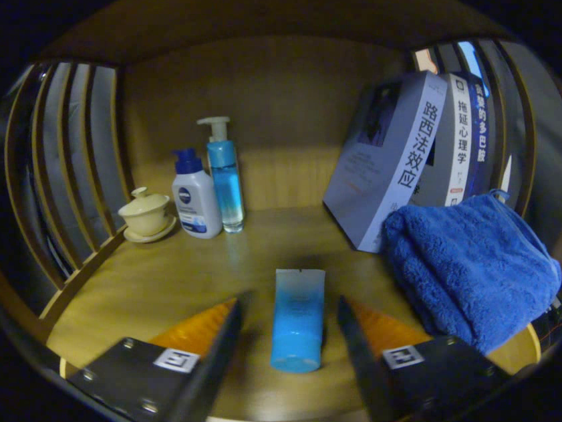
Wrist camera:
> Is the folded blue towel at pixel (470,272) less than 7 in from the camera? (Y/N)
Y
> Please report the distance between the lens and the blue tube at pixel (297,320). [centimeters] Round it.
~12 cm
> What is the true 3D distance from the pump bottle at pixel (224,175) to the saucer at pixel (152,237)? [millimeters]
~145 mm
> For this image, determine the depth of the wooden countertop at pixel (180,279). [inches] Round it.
~8 in
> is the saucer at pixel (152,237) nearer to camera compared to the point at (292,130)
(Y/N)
Y
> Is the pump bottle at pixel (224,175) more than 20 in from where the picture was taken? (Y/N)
N
